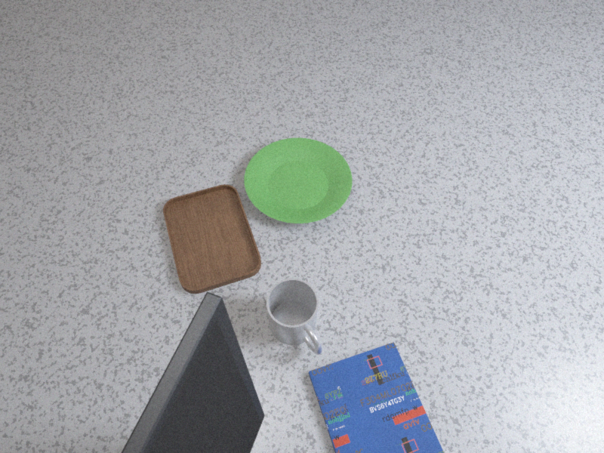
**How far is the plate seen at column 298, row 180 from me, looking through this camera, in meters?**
0.832

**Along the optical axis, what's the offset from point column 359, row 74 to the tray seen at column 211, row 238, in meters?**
-0.241

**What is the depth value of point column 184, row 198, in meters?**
0.802

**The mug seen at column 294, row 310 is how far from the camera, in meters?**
0.694

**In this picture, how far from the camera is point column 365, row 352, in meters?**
0.653

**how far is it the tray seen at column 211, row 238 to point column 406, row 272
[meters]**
0.343

